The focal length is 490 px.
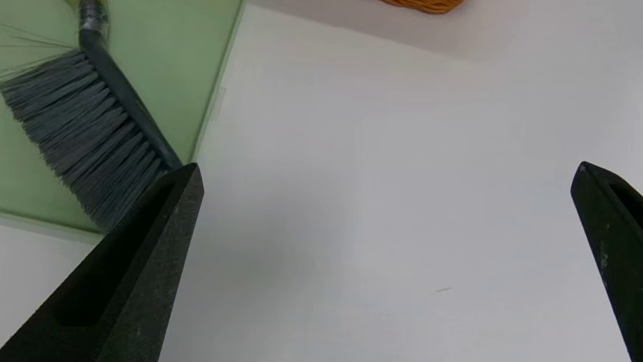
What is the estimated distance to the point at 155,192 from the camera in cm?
10.6

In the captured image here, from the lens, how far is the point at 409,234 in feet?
1.206

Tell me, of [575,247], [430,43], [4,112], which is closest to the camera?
[4,112]

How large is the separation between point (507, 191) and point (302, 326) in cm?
19.9

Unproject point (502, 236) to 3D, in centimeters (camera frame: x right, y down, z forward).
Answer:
(14.4, 4.4, 37.7)

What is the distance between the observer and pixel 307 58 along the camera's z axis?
0.413 m

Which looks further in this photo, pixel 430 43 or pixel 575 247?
pixel 430 43

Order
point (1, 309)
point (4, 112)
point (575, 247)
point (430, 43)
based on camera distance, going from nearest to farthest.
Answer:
point (1, 309), point (4, 112), point (575, 247), point (430, 43)

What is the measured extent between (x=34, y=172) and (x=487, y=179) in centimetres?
33.9

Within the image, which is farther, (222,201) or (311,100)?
(311,100)

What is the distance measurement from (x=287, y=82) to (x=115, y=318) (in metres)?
0.343

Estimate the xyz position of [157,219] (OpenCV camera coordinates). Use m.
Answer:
(-0.033, 0.008, 0.099)

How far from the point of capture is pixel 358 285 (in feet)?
1.144

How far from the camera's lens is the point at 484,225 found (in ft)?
1.243

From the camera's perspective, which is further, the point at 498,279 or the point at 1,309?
the point at 498,279

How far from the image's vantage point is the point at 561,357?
0.347 m

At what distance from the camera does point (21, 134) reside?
0.354 m

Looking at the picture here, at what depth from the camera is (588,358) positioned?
1.146 ft

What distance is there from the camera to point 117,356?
75mm

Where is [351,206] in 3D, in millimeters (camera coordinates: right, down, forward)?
(23, 20, 370)

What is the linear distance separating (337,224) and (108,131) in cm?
16.7

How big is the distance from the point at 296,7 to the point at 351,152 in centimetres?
14.3

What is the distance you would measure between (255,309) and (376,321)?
85mm
